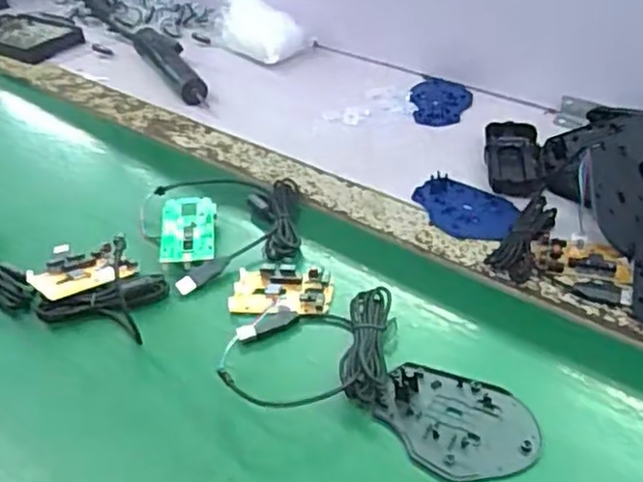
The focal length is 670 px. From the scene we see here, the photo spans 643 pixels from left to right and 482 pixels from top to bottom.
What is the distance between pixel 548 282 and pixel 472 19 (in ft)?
1.638

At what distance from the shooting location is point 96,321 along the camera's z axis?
1.786 feet

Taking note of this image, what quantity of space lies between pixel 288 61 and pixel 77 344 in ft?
1.736

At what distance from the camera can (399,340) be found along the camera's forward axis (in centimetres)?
48.9

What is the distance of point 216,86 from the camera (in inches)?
34.88

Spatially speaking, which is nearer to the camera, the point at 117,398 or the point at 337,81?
the point at 117,398

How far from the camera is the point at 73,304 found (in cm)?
54.9

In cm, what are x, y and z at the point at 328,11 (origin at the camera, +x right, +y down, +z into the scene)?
(1.1, -34.4, 99.6)

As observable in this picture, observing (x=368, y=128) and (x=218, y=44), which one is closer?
(x=368, y=128)

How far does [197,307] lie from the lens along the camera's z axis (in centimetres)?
54.6

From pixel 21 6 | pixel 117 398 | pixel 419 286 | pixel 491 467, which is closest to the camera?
pixel 491 467

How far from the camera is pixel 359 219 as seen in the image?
612mm

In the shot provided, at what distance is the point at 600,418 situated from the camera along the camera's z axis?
420 mm

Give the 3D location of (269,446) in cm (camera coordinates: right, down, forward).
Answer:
(-3.3, 13.2, 43.3)

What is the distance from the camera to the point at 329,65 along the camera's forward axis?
901mm

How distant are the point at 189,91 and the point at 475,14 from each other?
39.0cm

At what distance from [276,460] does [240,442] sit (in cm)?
2.7

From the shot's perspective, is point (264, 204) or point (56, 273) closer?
point (56, 273)

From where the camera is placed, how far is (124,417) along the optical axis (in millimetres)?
471

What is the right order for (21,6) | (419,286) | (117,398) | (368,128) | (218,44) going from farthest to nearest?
(21,6) > (218,44) > (368,128) > (419,286) > (117,398)

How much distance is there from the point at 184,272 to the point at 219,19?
53.1 cm

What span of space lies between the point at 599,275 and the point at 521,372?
11.9 cm

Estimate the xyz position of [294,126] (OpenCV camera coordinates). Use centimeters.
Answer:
(-3.1, -13.5, 78.4)
